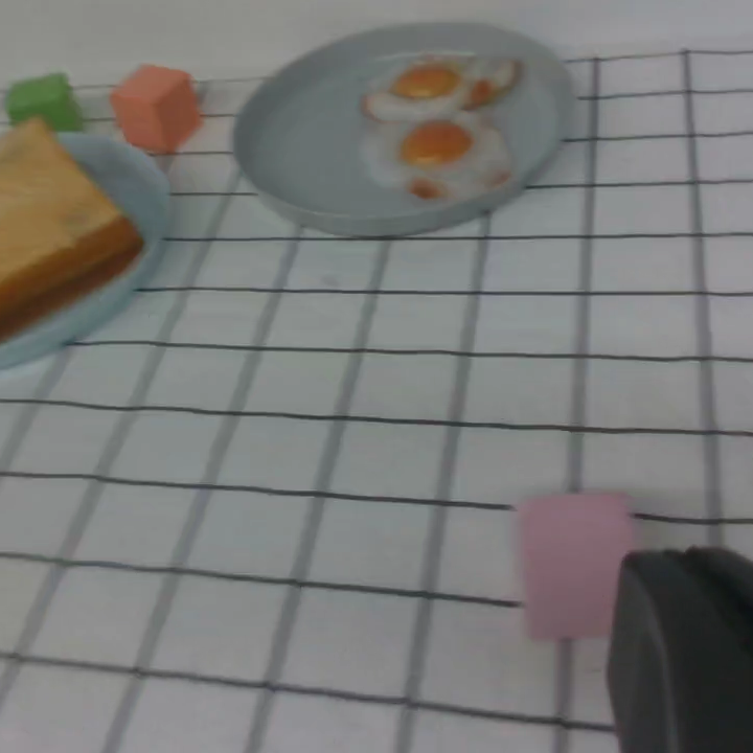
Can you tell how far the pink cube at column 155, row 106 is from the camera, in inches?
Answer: 21.7 in
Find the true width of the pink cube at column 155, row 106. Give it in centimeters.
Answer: 4.9 cm
